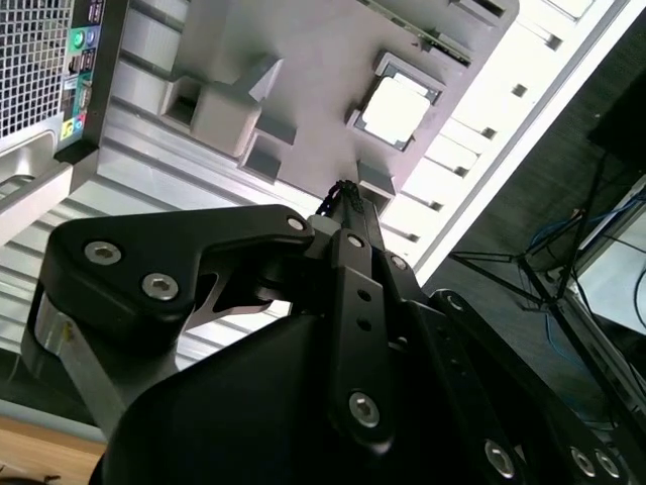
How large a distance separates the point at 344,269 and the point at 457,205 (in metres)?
0.307

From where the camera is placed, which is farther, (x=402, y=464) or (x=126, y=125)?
(x=126, y=125)

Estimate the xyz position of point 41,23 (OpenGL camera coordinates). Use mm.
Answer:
(-163, 126, -231)

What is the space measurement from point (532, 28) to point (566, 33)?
1.06 inches

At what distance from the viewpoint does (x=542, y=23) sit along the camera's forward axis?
298 mm

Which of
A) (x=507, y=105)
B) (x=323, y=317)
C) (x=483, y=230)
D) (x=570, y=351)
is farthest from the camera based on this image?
(x=570, y=351)

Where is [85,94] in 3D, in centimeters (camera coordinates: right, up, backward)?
(-18.3, 11.2, -30.6)

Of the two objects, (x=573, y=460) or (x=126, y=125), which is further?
(x=126, y=125)

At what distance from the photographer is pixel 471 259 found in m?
1.272

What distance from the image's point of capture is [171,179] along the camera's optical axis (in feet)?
1.228

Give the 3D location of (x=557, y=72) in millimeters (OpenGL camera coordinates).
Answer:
(189, 133, -316)

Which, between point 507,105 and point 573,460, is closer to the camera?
point 573,460

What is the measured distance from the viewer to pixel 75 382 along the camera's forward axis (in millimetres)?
78

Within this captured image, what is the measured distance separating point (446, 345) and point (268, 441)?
49 mm

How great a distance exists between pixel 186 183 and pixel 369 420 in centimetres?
34.9

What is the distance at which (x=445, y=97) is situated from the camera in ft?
1.053

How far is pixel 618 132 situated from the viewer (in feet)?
3.818

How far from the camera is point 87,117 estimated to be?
0.327 metres

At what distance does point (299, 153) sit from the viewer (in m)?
0.351

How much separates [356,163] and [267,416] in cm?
30.9

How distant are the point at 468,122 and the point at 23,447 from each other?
103.6cm

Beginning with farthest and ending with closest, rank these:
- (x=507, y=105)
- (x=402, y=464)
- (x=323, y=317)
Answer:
(x=507, y=105)
(x=323, y=317)
(x=402, y=464)

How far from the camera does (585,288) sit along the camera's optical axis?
1292 millimetres
